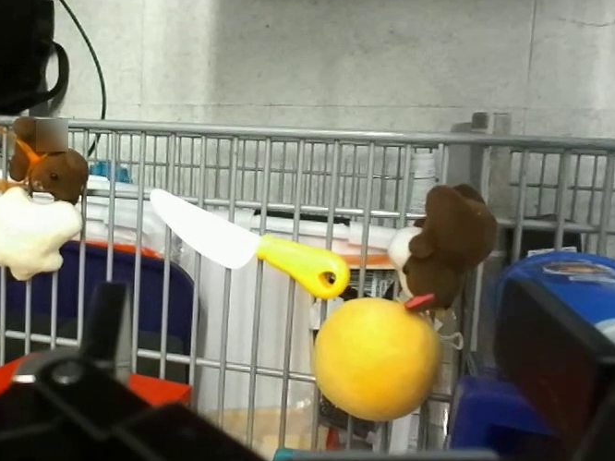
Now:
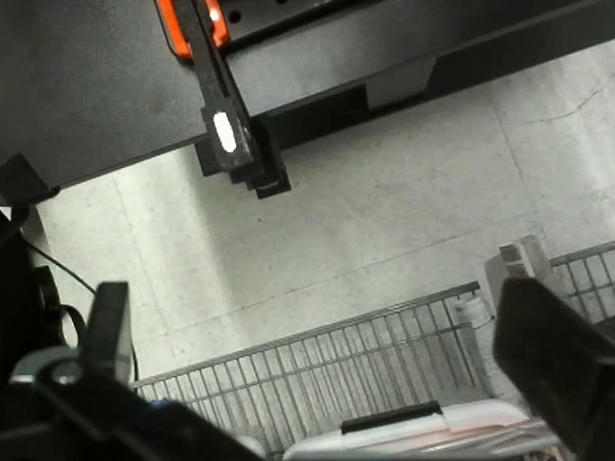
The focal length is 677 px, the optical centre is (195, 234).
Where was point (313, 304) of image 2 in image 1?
[285, 124]
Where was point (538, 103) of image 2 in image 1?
[580, 3]
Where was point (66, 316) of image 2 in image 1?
[53, 56]
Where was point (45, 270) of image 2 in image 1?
[49, 4]
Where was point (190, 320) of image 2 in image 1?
[167, 100]
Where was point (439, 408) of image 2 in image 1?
[349, 224]
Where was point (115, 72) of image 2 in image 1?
out of view
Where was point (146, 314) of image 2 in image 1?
[127, 80]
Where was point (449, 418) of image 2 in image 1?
[354, 233]
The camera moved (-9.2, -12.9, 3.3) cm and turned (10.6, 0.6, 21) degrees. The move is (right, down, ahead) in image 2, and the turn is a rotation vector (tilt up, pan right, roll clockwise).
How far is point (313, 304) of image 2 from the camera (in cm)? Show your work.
Match in image 1: (285, 124)
Lens distortion: small
Without the rotation = (285, 124) rotated by (-10.6, -0.6, -21) degrees = (254, 224)
Shift in y = 224 - 304 = -80 px
Pixels from centre = 224 - 234 = -10 px
Depth = (focal length · move down - pixels from centre · move ahead) / shift = (677 · (-12.9) - (-10) · 3.3) / (-80) = (-8733.3 - (-33)) / (-80) = -8700.3 / (-80) = 108.8 cm
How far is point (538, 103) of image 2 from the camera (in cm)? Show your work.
Match in image 1: (580, 3)
Lens distortion: small
Without the rotation = (580, 3) rotated by (-10.6, -0.6, -21) degrees = (469, 23)
Shift in y = 23 - 103 = -80 px
Pixels from centre = 23 - 234 = -211 px
Depth = (focal length · move down - pixels from centre · move ahead) / shift = (677 · (-12.9) - (-211) · 3.3) / (-80) = (-8733.3 - (-696.3)) / (-80) = -8037 / (-80) = 100.5 cm
